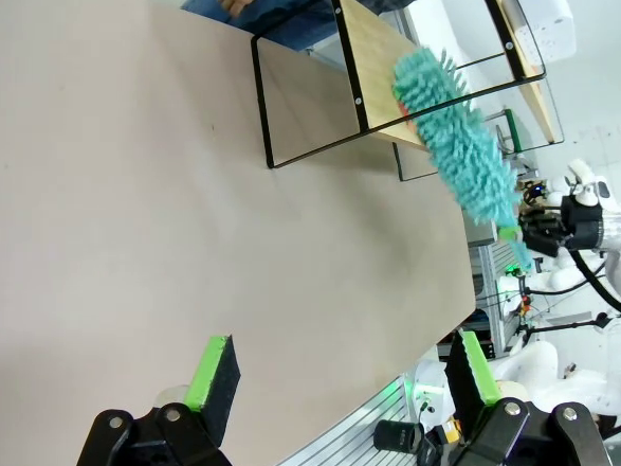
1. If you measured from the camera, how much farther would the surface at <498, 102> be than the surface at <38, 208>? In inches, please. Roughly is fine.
91 inches
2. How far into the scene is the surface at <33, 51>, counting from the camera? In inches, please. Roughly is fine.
11 inches
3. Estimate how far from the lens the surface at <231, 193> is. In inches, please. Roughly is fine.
18 inches
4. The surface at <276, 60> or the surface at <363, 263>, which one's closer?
The surface at <276, 60>
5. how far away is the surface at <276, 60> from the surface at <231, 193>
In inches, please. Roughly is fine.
10 inches
